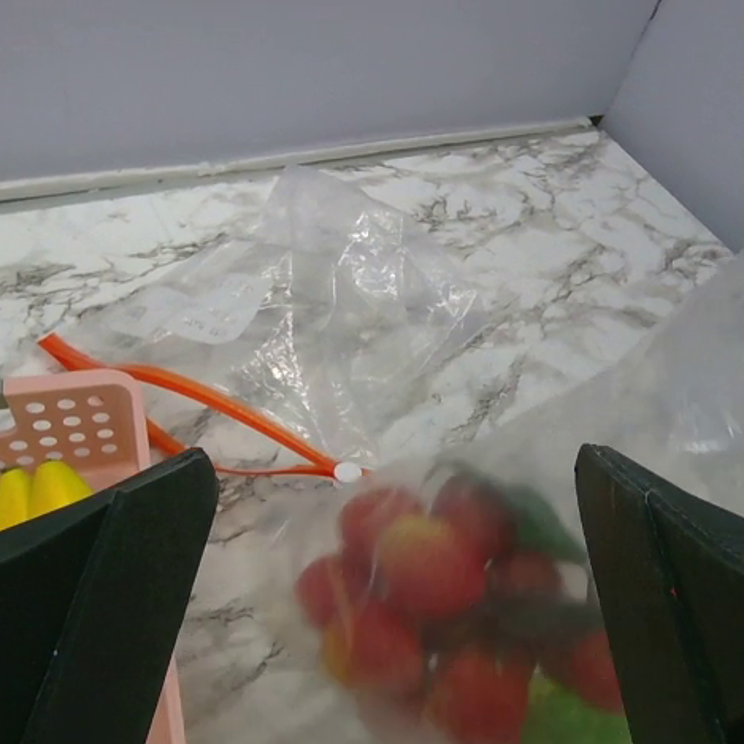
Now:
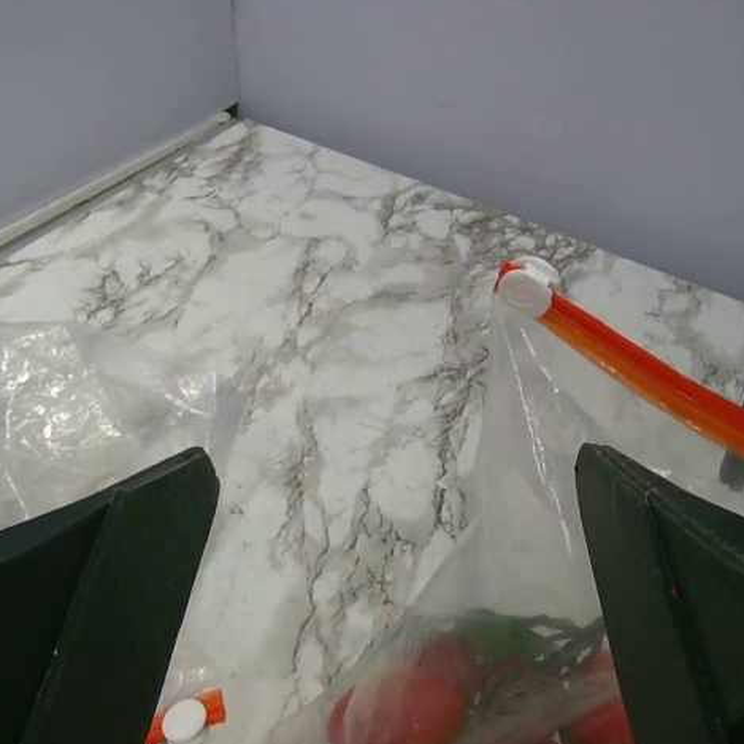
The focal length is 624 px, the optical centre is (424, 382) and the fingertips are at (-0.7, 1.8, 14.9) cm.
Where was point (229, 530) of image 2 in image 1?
[424, 406]
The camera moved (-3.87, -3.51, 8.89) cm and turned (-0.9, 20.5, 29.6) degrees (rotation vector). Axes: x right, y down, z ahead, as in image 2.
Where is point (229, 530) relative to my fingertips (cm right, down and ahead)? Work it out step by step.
Match in image 1: (424, 406)
Lens distortion: small
Without the rotation = (424, 406) rotated by (0.9, -20.5, -29.6) degrees = (212, 454)
Parallax in y = 454 - 530 = -76 px
Pixels from centre = 454 - 382 = 72 px
Depth = (focal length × move down - pixels from centre × move ahead) / parallax = (624 × (-3.51) - 72 × 8.89) / (-76) = (-2190.24 - 640.08) / (-76) = -2830.32 / (-76) = 37.2 cm
Right of the camera = (x - centre x) × depth / focal length = (229 - 424) × 37.2 / 624 = -11.6 cm
Down from the camera = (y - centre y) × depth / focal length = (530 - 382) × 37.2 / 624 = 8.8 cm
Offset = (right, down, depth) - fingertips = (-11.6, 8.8, 37.2) - (-0.7, 1.8, 14.9) = (-10.9, 7.0, 22.3) cm
Is that point where the fingertips would close? no
